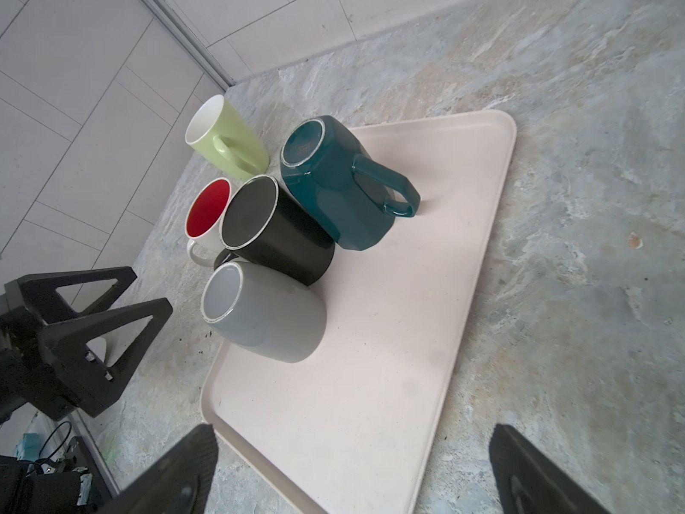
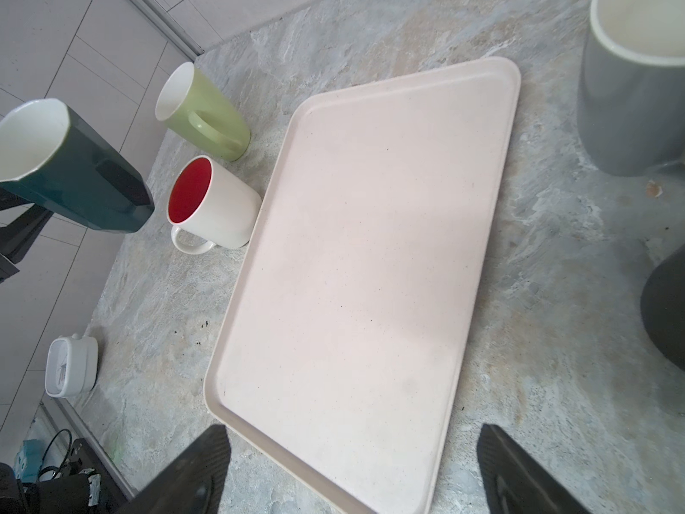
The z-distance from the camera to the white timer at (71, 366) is 19 inches.
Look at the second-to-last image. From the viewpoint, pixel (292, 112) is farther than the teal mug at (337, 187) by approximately 11 inches.
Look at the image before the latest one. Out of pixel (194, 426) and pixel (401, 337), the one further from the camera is pixel (194, 426).
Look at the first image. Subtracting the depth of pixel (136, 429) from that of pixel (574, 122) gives -6 inches.
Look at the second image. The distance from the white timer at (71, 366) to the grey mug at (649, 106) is 29 inches.
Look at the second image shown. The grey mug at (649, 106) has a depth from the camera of 5 inches.
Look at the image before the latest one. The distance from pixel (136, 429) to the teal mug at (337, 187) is 17 inches.
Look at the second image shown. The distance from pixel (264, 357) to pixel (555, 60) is 15 inches.
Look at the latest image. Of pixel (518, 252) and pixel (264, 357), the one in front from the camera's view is pixel (518, 252).
